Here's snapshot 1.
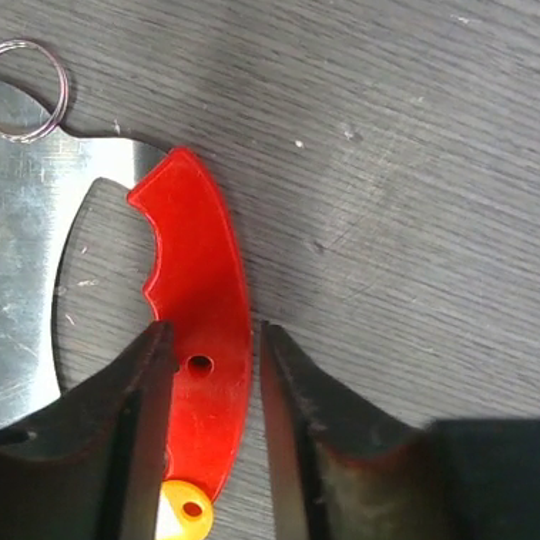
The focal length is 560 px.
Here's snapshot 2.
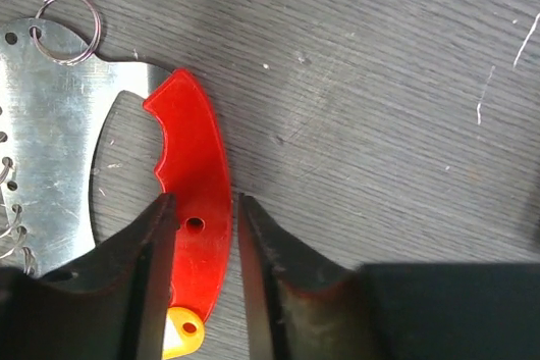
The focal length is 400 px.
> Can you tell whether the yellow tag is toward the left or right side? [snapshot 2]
left
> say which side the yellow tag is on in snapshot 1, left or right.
left
